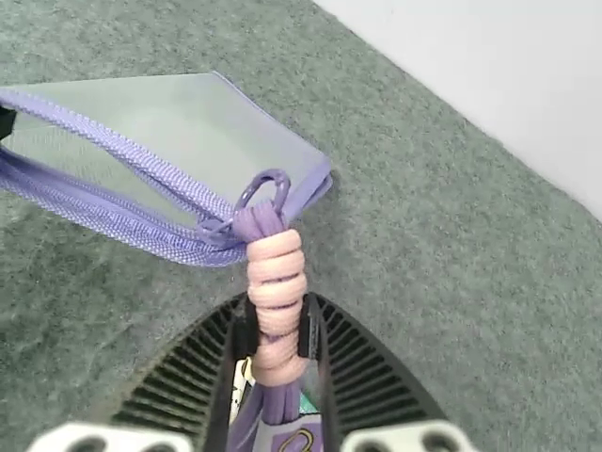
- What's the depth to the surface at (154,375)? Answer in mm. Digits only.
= 91
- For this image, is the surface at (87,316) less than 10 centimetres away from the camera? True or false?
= false
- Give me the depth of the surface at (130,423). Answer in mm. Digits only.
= 78
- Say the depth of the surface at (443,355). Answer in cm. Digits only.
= 30.8
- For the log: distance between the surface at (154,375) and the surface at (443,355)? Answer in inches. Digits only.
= 10.3
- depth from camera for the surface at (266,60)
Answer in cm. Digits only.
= 38.9
